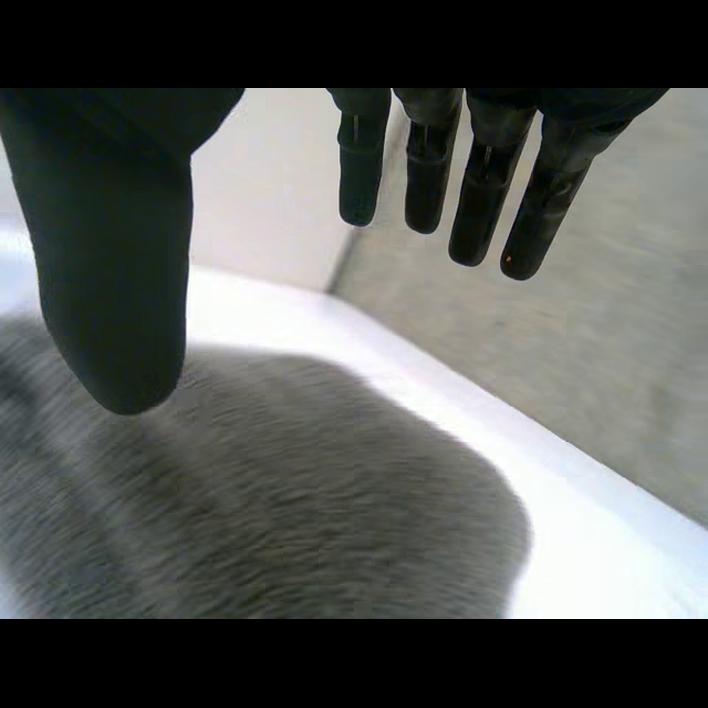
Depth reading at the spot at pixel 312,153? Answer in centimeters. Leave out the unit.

72.9

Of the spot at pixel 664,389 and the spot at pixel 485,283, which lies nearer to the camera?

spot at pixel 664,389

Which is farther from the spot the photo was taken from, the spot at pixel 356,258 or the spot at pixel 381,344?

spot at pixel 356,258

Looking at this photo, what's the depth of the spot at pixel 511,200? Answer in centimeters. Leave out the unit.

67.4

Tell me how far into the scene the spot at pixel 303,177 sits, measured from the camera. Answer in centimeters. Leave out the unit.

73.8

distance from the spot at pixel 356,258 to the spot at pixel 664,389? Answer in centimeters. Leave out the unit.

56.1

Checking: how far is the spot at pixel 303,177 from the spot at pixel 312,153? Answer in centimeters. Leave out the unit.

4.0

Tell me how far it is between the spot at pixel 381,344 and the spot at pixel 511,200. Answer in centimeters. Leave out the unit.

30.2

